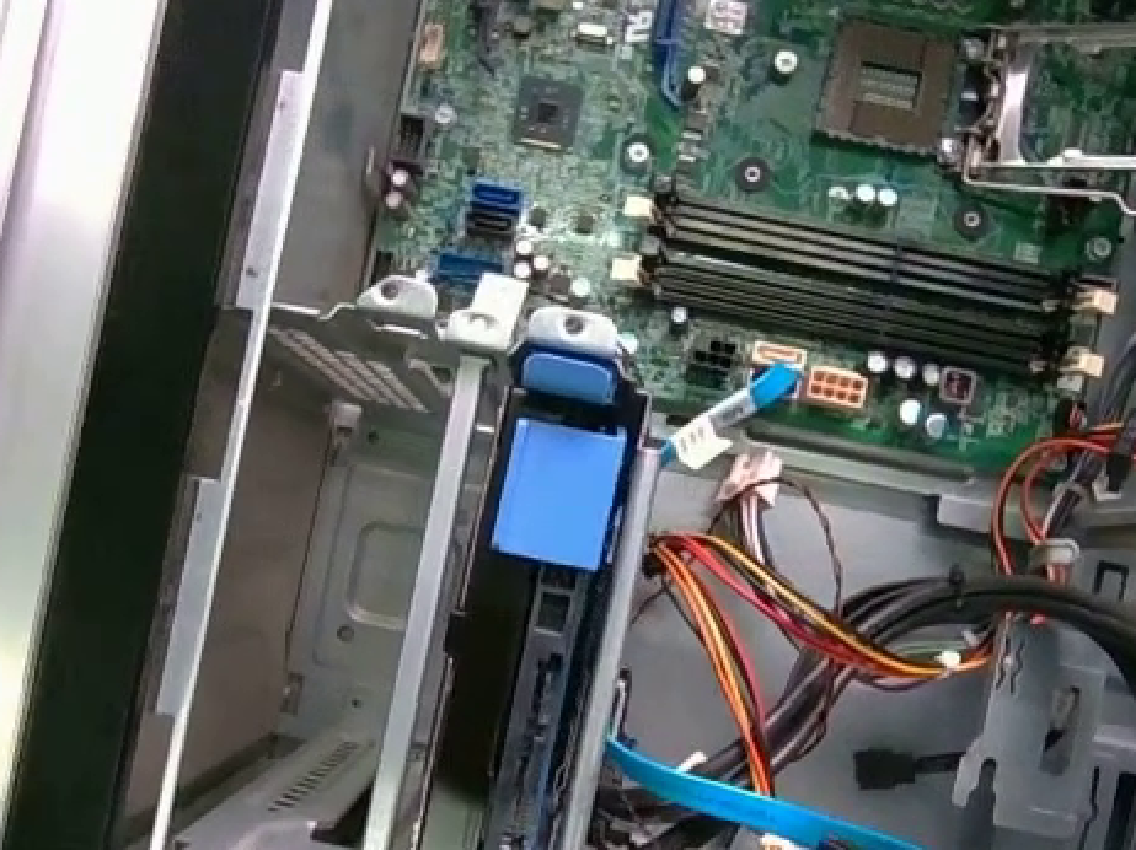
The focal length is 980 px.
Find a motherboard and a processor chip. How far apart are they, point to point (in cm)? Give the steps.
Motherboard: pixel (714, 151), depth: about 32.7 cm
Processor chip: pixel (888, 79), depth: about 32.5 cm
Gap across the image: about 6.4 cm
Depth gap = 32.7 - 32.5 = 0.2 cm
Total distance = sqrt(gap across the image^2 + depth gap^2) = sqrt(6.4^2 + 0.2^2) = 6.4 cm
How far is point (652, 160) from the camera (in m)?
0.327
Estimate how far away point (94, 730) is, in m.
0.174
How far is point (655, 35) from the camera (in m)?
0.318
